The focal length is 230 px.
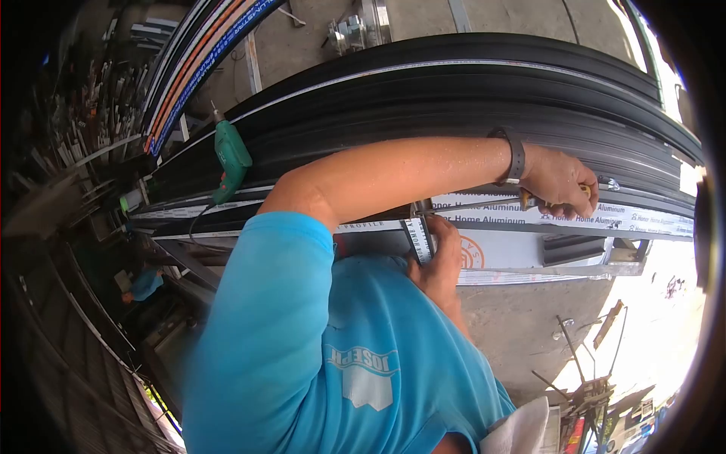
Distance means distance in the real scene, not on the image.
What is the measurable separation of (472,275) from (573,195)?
1261mm

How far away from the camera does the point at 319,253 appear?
7.35 inches

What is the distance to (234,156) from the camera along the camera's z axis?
503mm

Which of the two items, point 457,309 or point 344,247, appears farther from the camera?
point 344,247

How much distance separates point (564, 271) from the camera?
41.4 centimetres

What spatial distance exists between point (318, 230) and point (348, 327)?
0.405 feet

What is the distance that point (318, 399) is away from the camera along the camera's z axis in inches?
5.06

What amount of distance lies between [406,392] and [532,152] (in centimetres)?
26.0

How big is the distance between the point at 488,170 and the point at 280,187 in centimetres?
20.3

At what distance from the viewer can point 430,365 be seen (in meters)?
0.21

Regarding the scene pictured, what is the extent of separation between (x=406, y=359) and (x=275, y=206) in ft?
0.65

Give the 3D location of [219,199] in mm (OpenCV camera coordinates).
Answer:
(-403, -98, 585)

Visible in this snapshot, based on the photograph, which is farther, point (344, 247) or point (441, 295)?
point (344, 247)

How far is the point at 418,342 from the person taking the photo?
236 mm

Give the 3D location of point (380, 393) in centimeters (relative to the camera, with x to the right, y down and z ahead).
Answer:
(1.8, 13.1, 15.7)

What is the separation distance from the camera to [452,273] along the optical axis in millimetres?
338

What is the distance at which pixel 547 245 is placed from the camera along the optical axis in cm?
38.2

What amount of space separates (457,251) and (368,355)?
21.7 centimetres

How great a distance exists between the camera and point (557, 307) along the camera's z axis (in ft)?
3.75

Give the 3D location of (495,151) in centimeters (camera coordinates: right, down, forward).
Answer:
(13.1, -7.8, 18.4)
